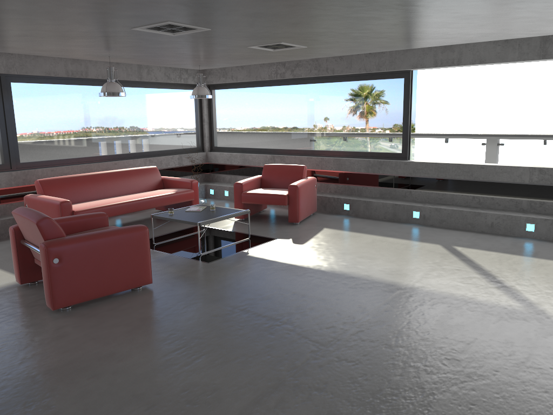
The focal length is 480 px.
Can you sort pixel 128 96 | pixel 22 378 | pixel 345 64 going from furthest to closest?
pixel 128 96 → pixel 345 64 → pixel 22 378

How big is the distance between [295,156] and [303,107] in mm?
977

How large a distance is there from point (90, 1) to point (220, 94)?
701 centimetres

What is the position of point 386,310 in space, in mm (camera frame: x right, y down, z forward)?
(1001, 942, 4363)

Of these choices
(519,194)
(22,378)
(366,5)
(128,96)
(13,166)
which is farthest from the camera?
(128,96)

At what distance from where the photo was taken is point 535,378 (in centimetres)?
322

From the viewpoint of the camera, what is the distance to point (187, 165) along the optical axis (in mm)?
10444

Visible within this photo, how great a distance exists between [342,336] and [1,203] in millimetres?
6092

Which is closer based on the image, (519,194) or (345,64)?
(519,194)

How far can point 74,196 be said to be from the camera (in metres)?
7.45

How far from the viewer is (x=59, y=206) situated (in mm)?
6523

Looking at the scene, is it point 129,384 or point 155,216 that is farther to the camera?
point 155,216

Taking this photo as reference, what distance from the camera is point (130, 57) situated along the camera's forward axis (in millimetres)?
7089

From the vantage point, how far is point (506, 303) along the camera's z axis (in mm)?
4487

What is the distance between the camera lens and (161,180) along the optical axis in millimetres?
8813

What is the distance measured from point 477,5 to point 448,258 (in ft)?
9.92

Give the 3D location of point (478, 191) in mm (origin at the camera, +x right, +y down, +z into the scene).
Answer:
(3150, -248, 7460)

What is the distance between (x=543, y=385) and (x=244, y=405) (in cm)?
195

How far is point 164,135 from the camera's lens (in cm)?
1005

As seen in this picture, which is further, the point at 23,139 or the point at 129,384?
the point at 23,139

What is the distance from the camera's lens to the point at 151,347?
147 inches

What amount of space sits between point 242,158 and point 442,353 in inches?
287

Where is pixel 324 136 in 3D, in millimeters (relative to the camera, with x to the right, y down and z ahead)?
(926, -1350, 9175)
